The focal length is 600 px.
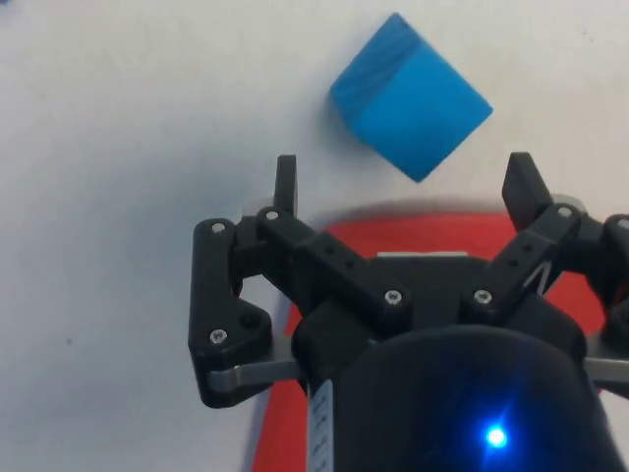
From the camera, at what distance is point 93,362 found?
1.275 feet

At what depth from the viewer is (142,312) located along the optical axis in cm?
37.2

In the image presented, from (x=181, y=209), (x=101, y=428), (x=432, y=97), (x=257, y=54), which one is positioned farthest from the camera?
(x=101, y=428)

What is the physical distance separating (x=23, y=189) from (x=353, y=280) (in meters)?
0.243

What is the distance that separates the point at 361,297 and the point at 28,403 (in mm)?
345

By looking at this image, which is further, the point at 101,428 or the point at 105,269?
the point at 101,428

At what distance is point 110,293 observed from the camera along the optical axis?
0.361 m

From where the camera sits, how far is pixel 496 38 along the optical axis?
1.017 ft

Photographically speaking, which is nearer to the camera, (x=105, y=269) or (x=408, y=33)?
(x=408, y=33)

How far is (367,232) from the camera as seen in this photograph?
0.351 meters

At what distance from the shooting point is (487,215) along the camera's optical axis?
1.208 feet

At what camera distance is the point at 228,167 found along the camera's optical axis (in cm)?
32.7

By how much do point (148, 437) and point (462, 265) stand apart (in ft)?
1.136

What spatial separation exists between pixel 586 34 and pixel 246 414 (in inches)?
12.80

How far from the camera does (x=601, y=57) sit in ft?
1.067

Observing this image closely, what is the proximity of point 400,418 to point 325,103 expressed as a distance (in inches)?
9.24

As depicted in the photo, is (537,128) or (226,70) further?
(537,128)

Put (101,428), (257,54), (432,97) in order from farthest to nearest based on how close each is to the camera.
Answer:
(101,428) > (257,54) > (432,97)

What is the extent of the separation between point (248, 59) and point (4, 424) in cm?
29.8

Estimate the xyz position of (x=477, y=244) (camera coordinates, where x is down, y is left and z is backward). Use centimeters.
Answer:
(-0.1, -10.1, -37.6)

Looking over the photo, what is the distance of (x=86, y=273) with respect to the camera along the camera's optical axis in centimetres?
35.1

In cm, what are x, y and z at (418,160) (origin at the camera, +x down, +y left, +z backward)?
(-4.0, -4.7, -27.6)

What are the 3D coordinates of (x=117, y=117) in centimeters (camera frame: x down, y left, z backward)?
(-6.5, 10.0, -30.3)
